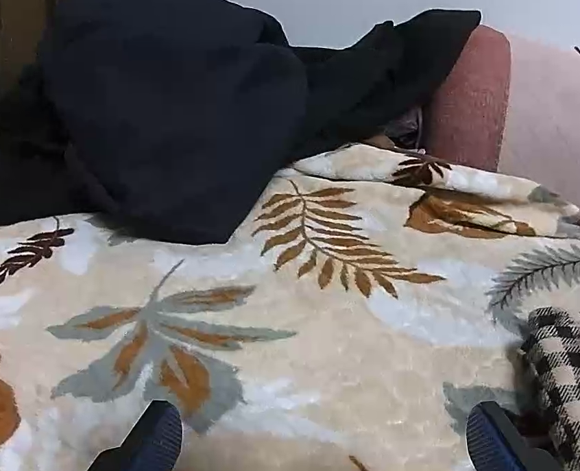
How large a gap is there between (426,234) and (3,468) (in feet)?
1.270

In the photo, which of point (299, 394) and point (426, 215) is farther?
point (426, 215)

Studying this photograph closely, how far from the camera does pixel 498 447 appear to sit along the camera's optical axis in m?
0.081

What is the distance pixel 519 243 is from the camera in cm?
39.9

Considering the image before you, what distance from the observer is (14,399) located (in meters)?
0.206

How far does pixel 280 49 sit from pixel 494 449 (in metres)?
0.412

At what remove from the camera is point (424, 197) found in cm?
42.9

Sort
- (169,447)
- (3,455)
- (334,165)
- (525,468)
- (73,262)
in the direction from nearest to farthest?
(525,468) < (169,447) < (3,455) < (73,262) < (334,165)

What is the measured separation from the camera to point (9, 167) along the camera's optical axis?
1.396 feet

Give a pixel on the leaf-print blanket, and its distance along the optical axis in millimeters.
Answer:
(261, 382), 234 millimeters

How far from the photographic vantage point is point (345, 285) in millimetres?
314

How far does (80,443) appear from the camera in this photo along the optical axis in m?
0.190

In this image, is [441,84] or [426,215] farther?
[441,84]

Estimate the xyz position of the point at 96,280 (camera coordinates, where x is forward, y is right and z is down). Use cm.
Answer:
(31.3, -15.6, 3.2)

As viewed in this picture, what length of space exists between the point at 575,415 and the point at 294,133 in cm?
33.3

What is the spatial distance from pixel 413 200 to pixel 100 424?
353 millimetres

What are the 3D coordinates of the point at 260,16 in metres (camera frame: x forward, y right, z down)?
(0.435, -0.038, -0.251)

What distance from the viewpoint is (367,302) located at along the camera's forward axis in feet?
0.987
